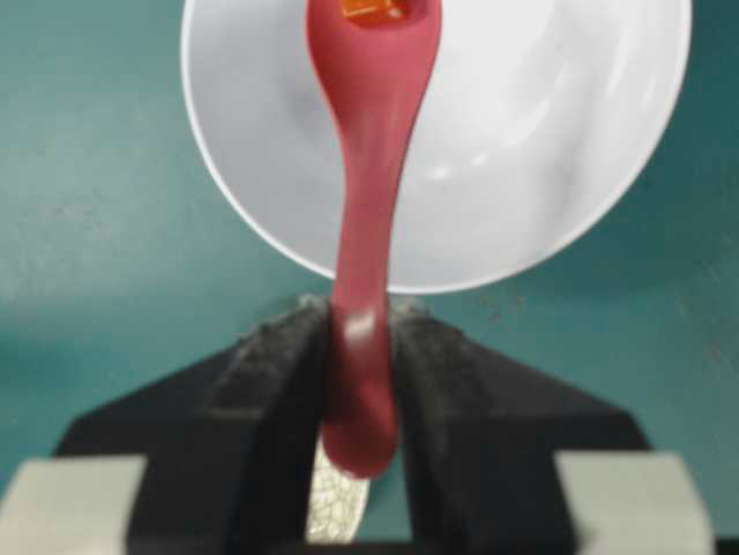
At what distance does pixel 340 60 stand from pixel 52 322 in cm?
23.1

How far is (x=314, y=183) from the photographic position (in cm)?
26.1

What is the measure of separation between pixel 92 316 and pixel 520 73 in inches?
8.20

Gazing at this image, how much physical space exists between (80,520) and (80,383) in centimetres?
29.0

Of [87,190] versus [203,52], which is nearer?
[203,52]

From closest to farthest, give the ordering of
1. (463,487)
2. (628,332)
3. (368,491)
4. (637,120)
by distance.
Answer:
(463,487) → (637,120) → (628,332) → (368,491)

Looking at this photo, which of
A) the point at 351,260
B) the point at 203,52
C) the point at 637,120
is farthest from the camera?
the point at 203,52

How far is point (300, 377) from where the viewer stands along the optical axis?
11.1 centimetres

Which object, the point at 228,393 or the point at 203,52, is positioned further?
the point at 203,52

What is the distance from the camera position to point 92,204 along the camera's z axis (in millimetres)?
330

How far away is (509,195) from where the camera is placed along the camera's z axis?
0.252 metres

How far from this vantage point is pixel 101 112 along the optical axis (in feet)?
1.073

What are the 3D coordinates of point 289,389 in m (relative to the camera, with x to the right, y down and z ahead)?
(-0.010, 0.014, 0.102)

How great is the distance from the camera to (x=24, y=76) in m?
0.337

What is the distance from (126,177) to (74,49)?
62 mm

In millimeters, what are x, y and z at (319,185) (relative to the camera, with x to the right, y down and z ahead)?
(-16, -36, 261)

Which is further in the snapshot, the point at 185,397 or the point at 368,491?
the point at 368,491

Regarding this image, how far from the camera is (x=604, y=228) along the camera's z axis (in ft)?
0.895

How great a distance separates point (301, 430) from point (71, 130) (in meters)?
0.264

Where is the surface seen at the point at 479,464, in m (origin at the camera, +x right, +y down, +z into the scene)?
(0.012, 0.018, 0.077)

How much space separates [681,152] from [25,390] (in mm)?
295

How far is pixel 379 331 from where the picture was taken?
5.41 inches

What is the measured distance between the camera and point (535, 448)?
0.258 feet
